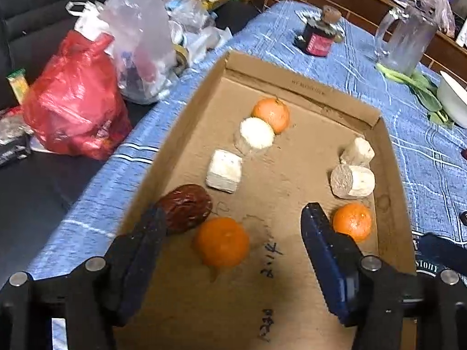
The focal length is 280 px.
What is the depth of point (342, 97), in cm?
31.0
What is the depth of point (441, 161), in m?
0.337
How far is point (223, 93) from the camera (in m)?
0.307
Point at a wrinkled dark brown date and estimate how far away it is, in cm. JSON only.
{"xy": [188, 205], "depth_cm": 17.5}
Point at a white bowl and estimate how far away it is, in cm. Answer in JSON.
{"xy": [456, 100], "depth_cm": 41.2}
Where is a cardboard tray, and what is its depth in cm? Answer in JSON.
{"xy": [254, 330], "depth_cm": 14.5}
